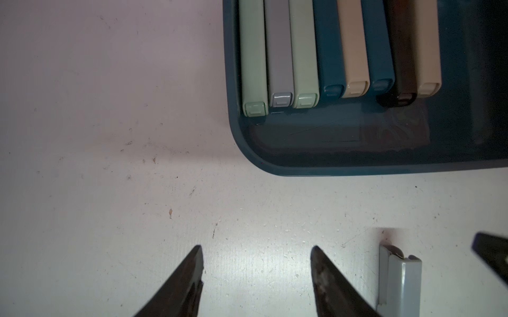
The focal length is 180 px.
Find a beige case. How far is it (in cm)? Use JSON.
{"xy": [355, 63], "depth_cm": 20.0}
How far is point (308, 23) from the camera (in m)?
0.202
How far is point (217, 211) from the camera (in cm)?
21.4
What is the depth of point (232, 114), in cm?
15.4
